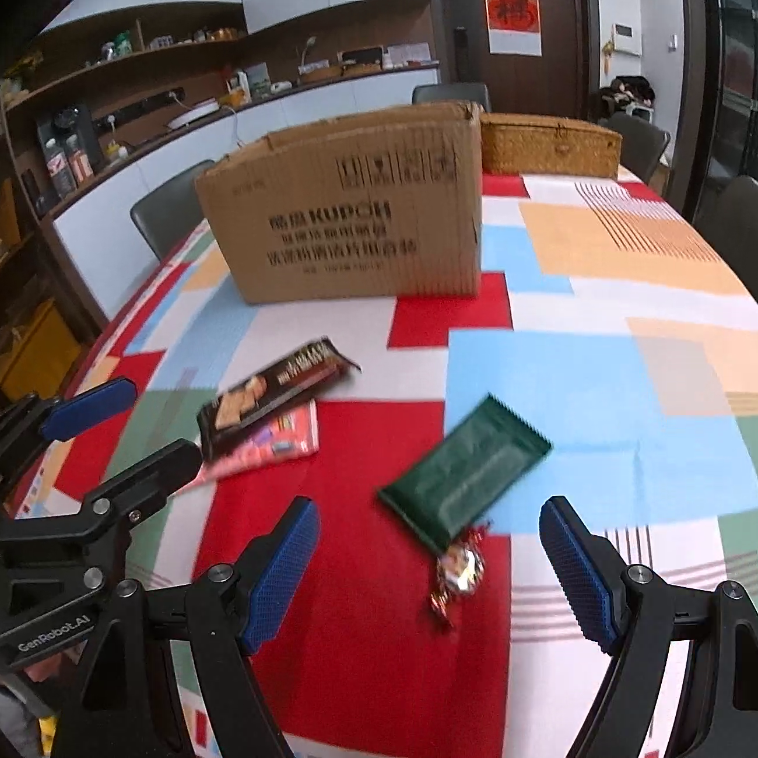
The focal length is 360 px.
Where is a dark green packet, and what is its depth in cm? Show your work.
Position in the image: (490, 448)
Endpoints: (439, 444), (494, 501)
Size in the image = sqrt((494 - 439)^2 + (501 - 444)^2) = 79 px
Physical size: about 4.4 cm
Depth = focal length * physical size / size in the image = 360 * 4.4 / 79 = 20.1 cm
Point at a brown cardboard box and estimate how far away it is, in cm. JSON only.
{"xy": [364, 203], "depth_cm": 23.0}
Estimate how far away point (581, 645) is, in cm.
13.6
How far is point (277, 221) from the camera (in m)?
0.244
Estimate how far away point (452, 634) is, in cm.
14.8
